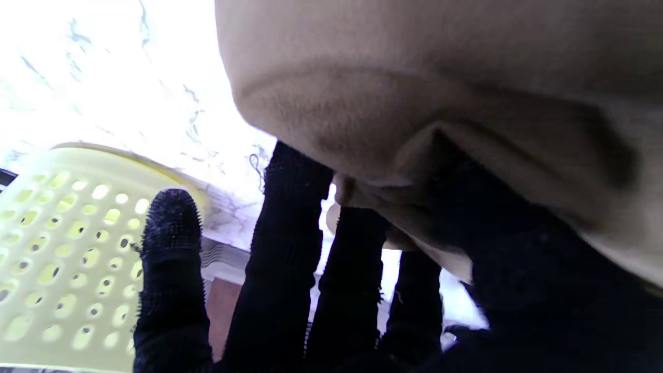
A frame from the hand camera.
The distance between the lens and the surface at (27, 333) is 17.8 centimeters.
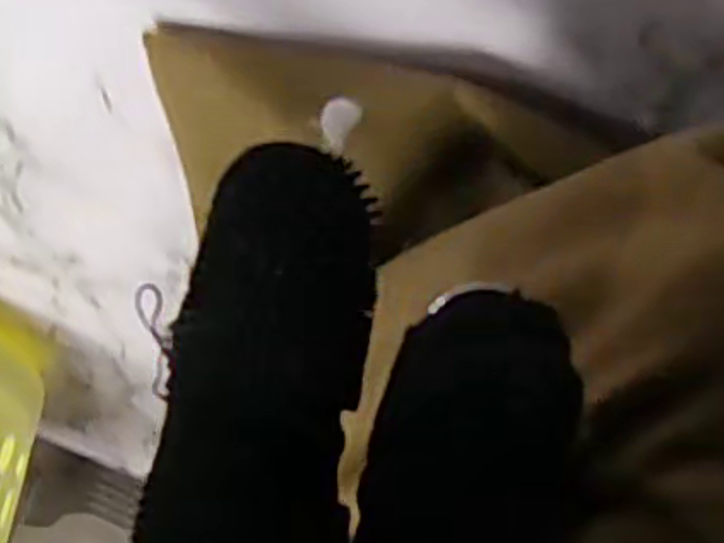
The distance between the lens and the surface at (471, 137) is 17.6 centimeters.
